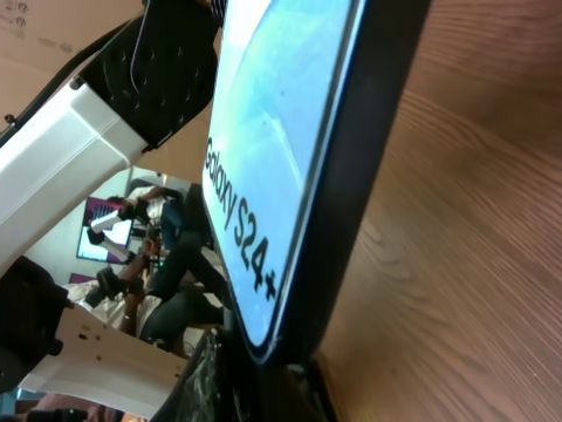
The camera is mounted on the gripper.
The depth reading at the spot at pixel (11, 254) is 237 millimeters.
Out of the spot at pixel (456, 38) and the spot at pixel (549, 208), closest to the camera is the spot at pixel (549, 208).
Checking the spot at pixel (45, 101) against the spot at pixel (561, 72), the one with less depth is the spot at pixel (45, 101).
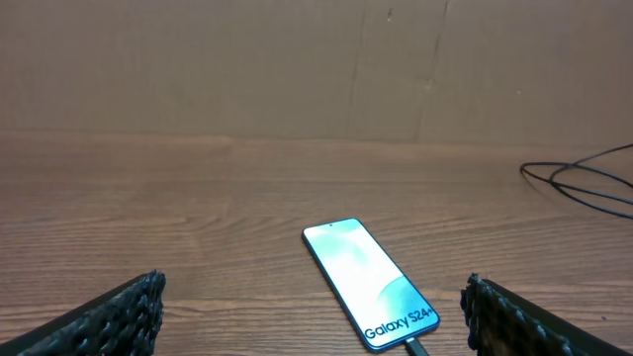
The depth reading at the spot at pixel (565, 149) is 681 millimeters.
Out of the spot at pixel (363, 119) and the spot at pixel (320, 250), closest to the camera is the spot at pixel (320, 250).
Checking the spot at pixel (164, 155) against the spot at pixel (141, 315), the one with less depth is the spot at pixel (141, 315).
